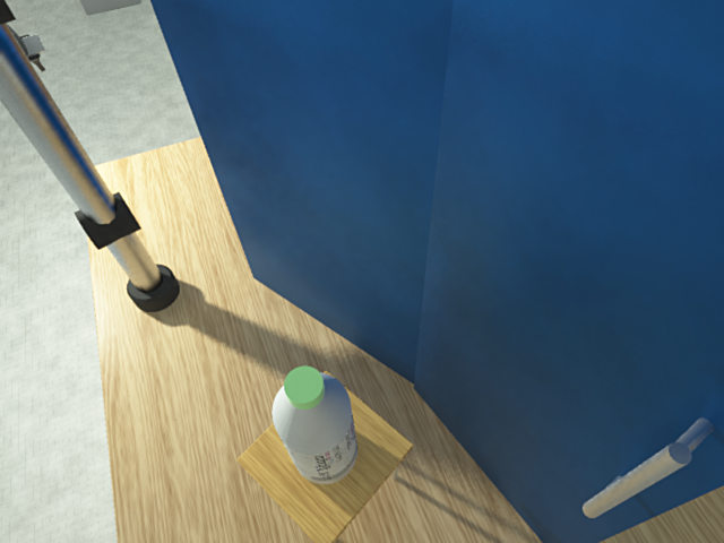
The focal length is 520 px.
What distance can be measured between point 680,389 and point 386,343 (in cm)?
40.8

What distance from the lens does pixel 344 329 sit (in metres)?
0.721

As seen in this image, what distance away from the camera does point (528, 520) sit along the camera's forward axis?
0.583 m

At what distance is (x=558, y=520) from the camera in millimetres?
513

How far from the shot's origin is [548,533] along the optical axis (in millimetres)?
553

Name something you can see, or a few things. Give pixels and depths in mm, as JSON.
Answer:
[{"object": "bottle", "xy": [316, 424], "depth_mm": 407}]

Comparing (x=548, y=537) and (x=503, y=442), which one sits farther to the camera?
(x=548, y=537)

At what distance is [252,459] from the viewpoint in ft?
1.734

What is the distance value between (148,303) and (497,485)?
53.5 centimetres

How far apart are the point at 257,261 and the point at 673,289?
58.5 centimetres

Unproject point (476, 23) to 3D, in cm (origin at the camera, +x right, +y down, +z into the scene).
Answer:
(5.9, -12.7, 26.7)

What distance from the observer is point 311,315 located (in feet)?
2.503

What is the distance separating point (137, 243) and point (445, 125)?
50.9cm

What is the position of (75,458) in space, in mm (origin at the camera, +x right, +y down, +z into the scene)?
(-722, 471, 1307)

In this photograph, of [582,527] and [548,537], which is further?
[548,537]

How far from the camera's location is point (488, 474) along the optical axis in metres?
0.619

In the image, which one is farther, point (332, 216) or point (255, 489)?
point (255, 489)

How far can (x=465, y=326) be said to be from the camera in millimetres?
462
